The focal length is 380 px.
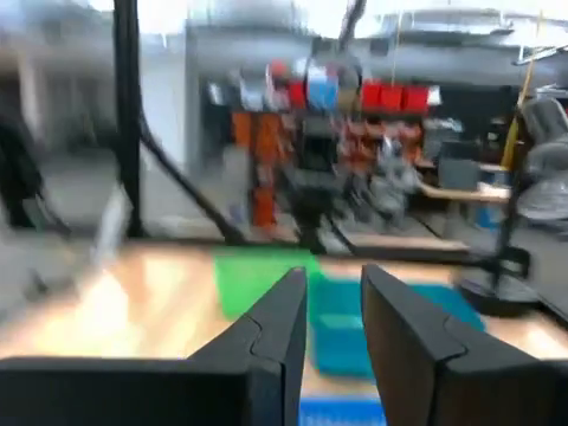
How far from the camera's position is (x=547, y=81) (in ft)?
12.844

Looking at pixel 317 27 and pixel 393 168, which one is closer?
pixel 393 168

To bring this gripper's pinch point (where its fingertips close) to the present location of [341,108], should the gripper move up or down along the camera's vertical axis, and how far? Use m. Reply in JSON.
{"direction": "up", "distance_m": 0.619}

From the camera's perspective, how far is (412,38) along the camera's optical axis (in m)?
3.930

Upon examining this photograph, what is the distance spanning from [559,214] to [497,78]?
4186 millimetres

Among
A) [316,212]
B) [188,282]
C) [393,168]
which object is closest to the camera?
[188,282]

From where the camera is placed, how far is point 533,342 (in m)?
0.485

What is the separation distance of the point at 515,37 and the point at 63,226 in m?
4.523

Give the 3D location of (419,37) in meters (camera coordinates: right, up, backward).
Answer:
(1.396, 1.810, -3.923)

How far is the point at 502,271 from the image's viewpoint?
628 mm

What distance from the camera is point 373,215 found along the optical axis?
230.9cm

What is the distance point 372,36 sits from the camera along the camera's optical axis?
392.7cm

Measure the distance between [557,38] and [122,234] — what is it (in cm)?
468.7

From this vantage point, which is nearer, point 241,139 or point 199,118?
point 241,139

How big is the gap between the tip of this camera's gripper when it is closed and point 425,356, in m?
0.047

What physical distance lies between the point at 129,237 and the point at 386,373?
29.35 inches

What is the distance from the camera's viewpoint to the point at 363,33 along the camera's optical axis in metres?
3.932

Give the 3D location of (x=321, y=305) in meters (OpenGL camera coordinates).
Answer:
(0.048, -0.119, -0.494)

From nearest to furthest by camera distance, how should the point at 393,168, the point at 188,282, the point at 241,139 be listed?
the point at 188,282, the point at 393,168, the point at 241,139

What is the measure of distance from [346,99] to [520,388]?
2.282 meters

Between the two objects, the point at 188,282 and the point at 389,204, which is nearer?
the point at 188,282

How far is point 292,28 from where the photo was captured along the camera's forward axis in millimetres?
3726

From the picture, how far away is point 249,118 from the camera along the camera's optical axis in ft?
8.226

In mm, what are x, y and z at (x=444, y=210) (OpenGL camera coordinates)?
(1018, 19, -2418)

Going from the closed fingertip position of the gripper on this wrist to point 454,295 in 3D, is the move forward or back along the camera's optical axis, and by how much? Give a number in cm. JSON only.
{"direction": "forward", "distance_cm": 34.9}

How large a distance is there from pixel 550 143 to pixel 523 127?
0.216 feet

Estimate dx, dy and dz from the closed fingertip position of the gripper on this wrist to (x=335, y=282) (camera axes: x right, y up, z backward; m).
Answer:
(0.053, -0.069, -0.382)
